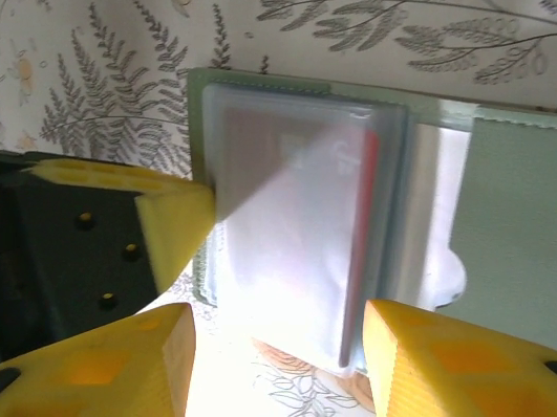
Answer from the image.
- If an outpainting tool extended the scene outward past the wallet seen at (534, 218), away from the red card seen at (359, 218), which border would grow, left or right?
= right
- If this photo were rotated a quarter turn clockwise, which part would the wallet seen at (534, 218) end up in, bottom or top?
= bottom
